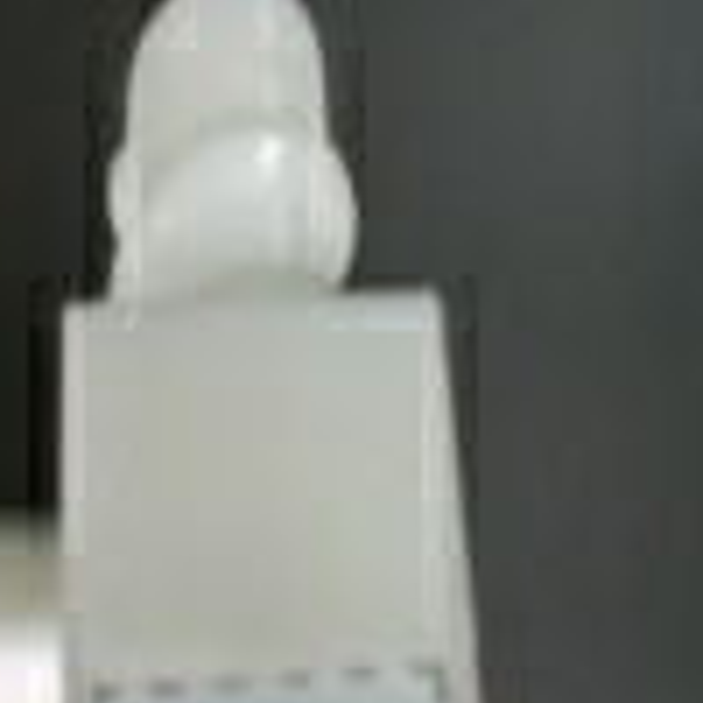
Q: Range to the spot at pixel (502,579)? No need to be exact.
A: 20 centimetres.
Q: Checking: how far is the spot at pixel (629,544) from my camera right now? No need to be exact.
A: 21 centimetres.
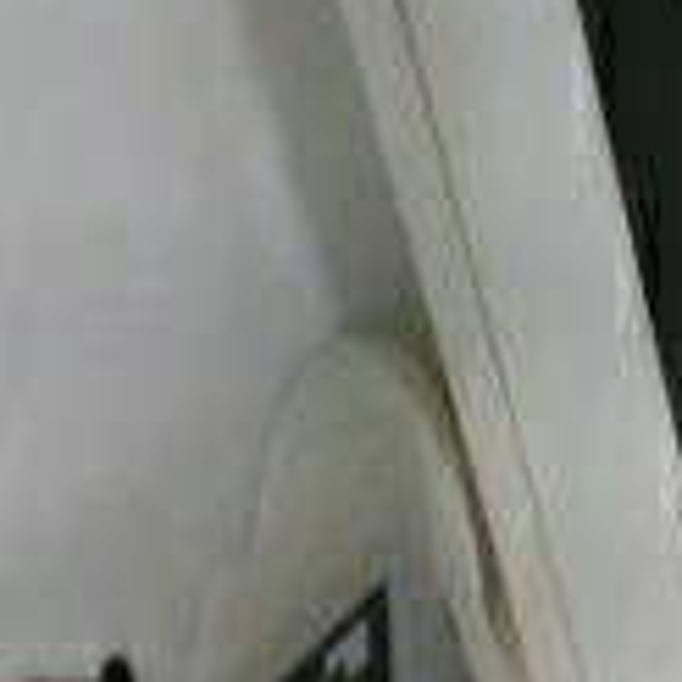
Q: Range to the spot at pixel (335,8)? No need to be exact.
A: 14 centimetres.
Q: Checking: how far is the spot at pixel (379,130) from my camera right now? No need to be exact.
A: 11 centimetres.
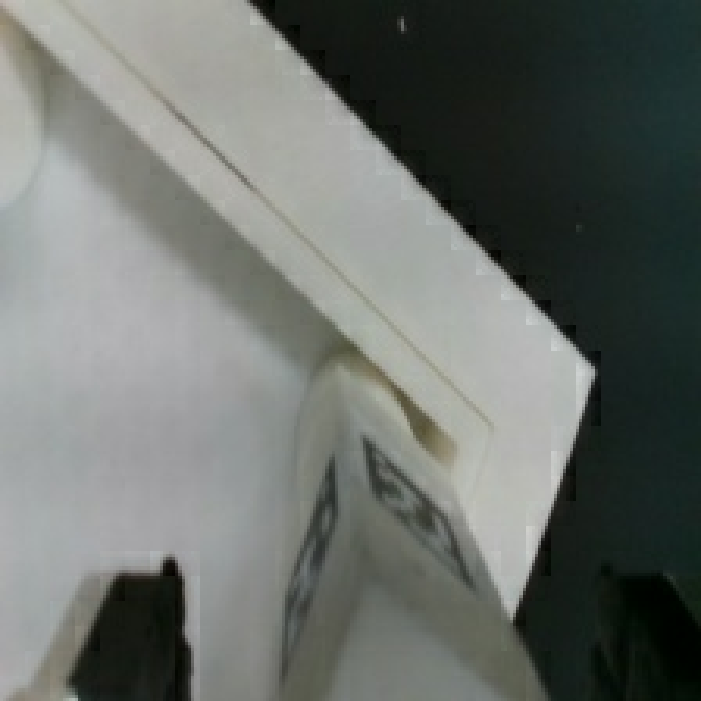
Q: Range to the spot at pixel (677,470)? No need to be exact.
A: 17 centimetres.
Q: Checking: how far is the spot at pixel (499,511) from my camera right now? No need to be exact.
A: 13 centimetres.
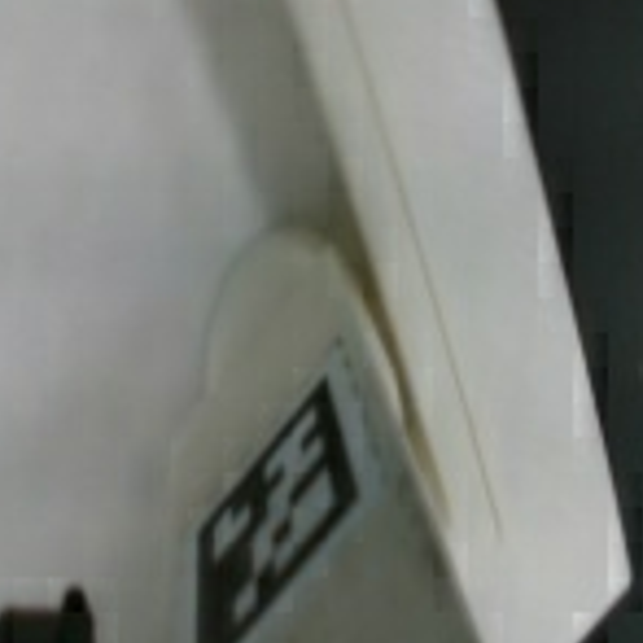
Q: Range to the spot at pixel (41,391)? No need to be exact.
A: 13 centimetres.
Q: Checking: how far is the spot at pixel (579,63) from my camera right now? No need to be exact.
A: 14 centimetres.
